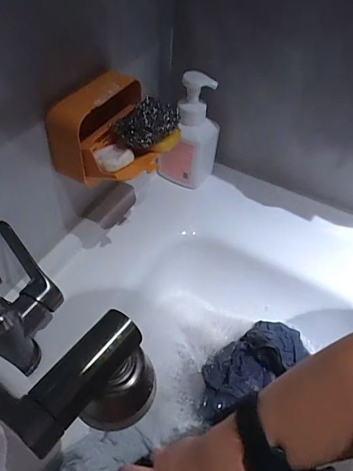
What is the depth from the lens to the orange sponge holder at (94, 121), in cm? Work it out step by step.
Edges: (100, 74), (125, 181)
Real size across the view ≈ 13.1 cm
Size in the image = √((125 − 100)² + (181 − 74)²) = 110 px
Focal length ≈ 380 px
Depth = focal length × real size ÷ size in the image = 380 × 13.1 ÷ 110 = 45.3 cm
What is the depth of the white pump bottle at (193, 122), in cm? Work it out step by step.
Edges: (211, 77), (179, 184)
Real size across the view ≈ 17.8 cm
Size in the image = √((211 − 179)² + (184 − 77)²) = 112 px
Depth = focal length × real size ÷ size in the image = 380 × 17.8 ÷ 112 = 60.4 cm
